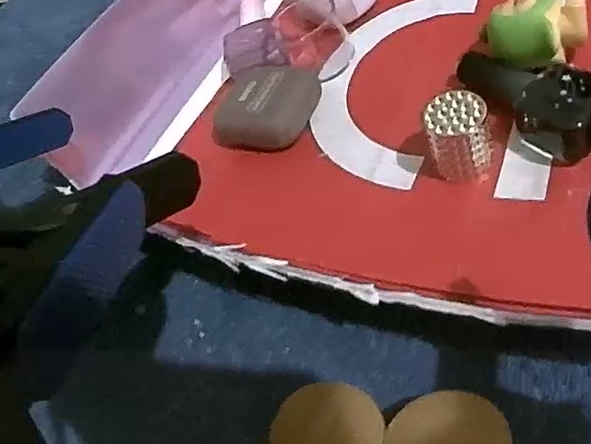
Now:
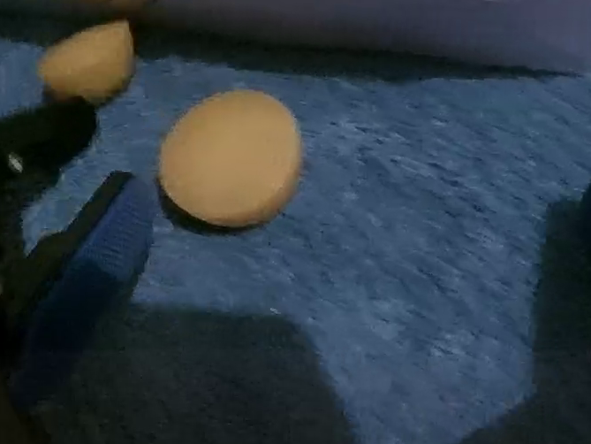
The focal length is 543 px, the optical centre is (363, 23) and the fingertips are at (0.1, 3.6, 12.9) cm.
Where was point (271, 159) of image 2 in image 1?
out of view
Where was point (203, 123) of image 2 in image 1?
[420, 428]
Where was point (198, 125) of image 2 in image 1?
[412, 431]
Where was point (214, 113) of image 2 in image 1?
[429, 418]
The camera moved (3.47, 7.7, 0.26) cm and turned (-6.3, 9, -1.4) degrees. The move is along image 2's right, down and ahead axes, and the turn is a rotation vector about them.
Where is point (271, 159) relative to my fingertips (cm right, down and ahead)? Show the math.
Same point in image 1: out of view, so can't triangulate
Depth ≈ 12.6 cm
Right of the camera ≈ -2.2 cm
Down from the camera ≈ 3.3 cm
Offset = (right, down, depth) - fingertips = (-2.2, 3.3, 12.6) - (0.1, 3.6, 12.9) = (-2.3, -0.3, -0.3) cm
If I closed now, would that point be between the fingertips? maybe
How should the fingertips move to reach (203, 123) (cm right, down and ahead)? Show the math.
Same point in image 1: (420, 428)
Lens distortion: too large to triangulate
Depth ≈ 13.4 cm
Right of the camera ≈ -4.1 cm
Down from the camera ≈ 2.6 cm
Offset = (right, down, depth) - fingertips = (-4.1, 2.6, 13.4) - (0.1, 3.6, 12.9) = (-4.2, -1.0, 0.5) cm
If I closed now, would that point be between the fingertips? maybe
